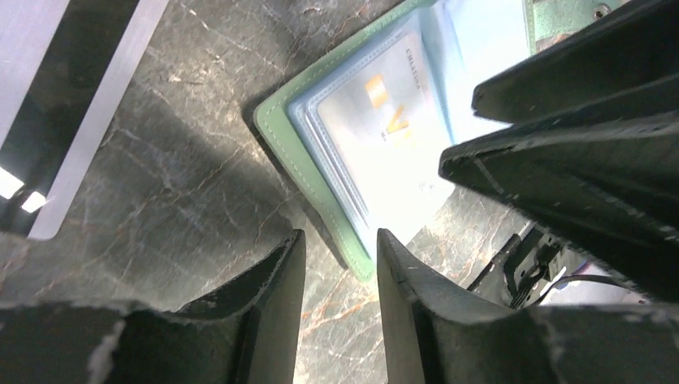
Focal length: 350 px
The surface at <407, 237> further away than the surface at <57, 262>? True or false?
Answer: true
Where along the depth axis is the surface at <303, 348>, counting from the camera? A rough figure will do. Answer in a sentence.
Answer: It's roughly 0.18 m from the lens.
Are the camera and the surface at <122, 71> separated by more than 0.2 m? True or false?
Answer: false
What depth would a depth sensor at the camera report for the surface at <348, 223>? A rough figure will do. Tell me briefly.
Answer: 0.16 m.
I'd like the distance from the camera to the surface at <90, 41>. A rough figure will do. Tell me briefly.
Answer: Looks like 0.09 m.
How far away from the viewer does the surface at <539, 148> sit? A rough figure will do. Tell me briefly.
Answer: Around 0.10 m.
